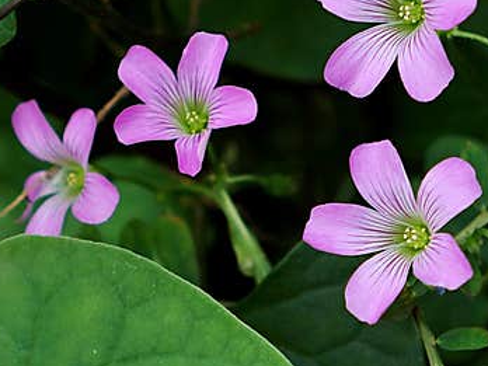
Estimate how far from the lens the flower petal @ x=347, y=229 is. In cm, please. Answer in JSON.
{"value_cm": 17.8}
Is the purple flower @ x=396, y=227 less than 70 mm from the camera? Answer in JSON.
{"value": false}
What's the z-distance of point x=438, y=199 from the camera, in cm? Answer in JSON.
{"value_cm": 17.5}
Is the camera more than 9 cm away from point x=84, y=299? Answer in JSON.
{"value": true}
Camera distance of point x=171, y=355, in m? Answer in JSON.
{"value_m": 0.177}
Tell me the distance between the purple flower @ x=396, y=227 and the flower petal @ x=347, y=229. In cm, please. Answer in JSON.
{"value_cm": 0.6}
